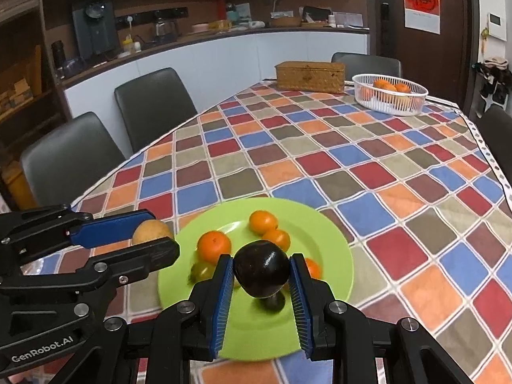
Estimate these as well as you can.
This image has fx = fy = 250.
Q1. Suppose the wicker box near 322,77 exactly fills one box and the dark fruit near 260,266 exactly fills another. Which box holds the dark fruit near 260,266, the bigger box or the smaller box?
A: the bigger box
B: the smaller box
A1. B

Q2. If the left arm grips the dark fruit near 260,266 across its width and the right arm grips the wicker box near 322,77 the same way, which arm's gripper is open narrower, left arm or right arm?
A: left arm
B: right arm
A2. A

